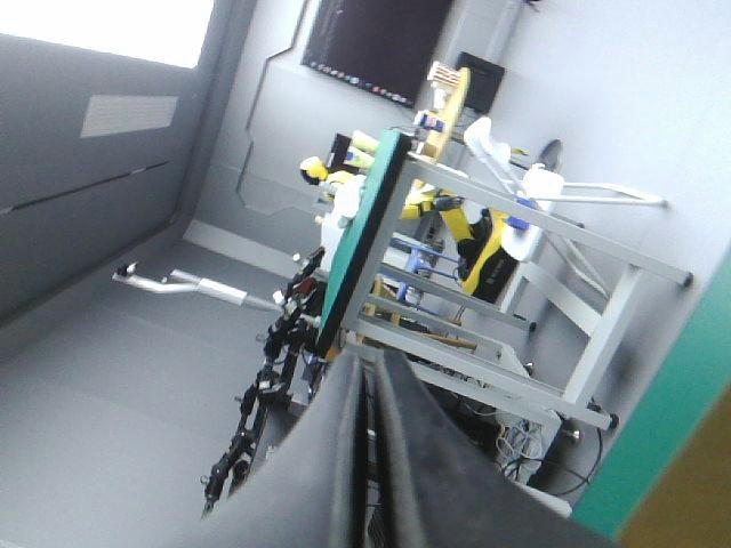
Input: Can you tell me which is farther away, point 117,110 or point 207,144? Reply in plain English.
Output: It would be point 207,144.
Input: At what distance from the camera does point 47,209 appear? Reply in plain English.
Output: The camera is 2.56 metres from point 47,209.
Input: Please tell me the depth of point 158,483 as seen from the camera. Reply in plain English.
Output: 2.16 metres or so.
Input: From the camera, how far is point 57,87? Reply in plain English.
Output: Depth: 2.30 metres.
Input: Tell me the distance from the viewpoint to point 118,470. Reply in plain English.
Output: Approximately 2.15 metres.
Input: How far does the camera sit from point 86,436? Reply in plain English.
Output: It's 2.24 metres away.
